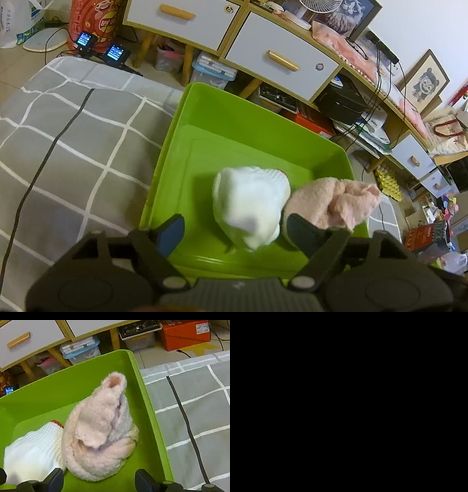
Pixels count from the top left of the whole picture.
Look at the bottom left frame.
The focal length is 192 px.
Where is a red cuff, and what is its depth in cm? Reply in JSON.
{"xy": [56, 423], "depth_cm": 24.5}
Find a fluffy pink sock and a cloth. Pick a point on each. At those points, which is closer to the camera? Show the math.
Fluffy pink sock: at (100, 436), depth ≈ 16.7 cm
Cloth: at (225, 409), depth ≈ 20.8 cm
Comparison: 16.7 < 20.8
Closer to the camera: fluffy pink sock
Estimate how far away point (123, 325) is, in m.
0.741
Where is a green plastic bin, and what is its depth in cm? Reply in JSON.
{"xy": [153, 430], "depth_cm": 16.4}
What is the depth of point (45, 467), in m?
0.215
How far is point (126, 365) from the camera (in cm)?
25.8
